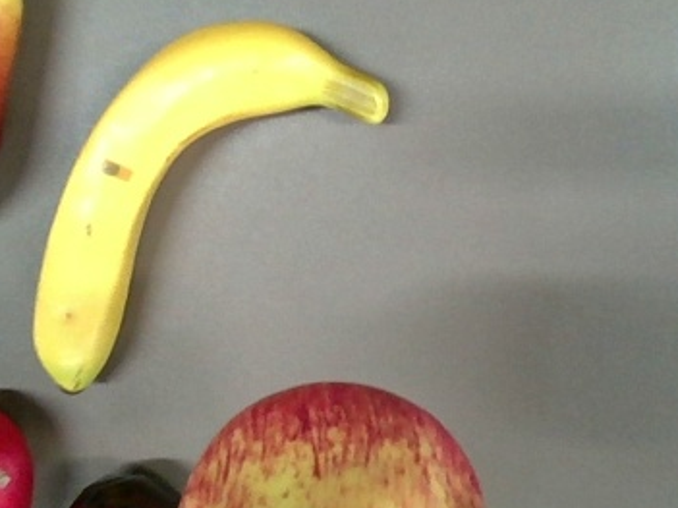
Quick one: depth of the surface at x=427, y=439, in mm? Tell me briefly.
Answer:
From where the picture was taken, the surface at x=427, y=439 is about 147 mm away.
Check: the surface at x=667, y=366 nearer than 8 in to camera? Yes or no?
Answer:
no
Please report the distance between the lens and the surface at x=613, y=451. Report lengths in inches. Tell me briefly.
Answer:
The depth of the surface at x=613, y=451 is 13.2 in.
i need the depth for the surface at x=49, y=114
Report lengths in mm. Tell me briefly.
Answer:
In this image, the depth of the surface at x=49, y=114 is roughly 336 mm.
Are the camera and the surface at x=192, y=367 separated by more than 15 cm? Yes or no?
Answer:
yes
